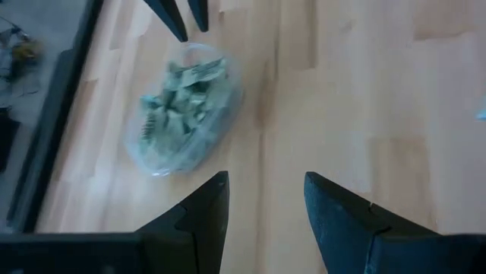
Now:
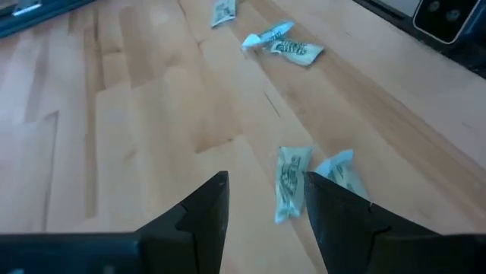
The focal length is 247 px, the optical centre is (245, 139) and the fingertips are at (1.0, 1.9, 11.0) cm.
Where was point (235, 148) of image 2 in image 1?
[460, 45]
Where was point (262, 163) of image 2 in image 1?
out of view
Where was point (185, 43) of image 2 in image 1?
out of view
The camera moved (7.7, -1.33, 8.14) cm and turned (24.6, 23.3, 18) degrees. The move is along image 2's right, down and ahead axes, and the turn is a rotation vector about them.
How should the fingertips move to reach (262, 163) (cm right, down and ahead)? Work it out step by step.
Match in image 1: out of view, so can't triangulate
Depth by eye: about 18.6 cm
Right of the camera = (x - centre x) * depth / focal length = (262 - 245) * 18.6 / 247 = 1.3 cm
Down from the camera = (y - centre y) * depth / focal length = (163 - 139) * 18.6 / 247 = 1.8 cm
From the fingertips = (right, down, depth) - fingertips = (1.3, 1.8, 18.6) - (1.0, 1.9, 11.0) = (0.3, -0.1, 7.6) cm
Would closing now pinch that exact spot? no
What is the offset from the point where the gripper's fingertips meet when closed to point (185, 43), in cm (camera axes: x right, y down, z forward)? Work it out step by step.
Match in image 1: out of view, so can't triangulate
Depth by eye: about 30.2 cm
Right of the camera = (x - centre x) * depth / focal length = (185 - 245) * 30.2 / 247 = -7.3 cm
Down from the camera = (y - centre y) * depth / focal length = (43 - 139) * 30.2 / 247 = -11.7 cm
From the fingertips = (right, down, depth) - fingertips = (-7.3, -11.7, 30.2) - (1.0, 1.9, 11.0) = (-8.3, -13.6, 19.2) cm
Would closing now pinch that exact spot? no
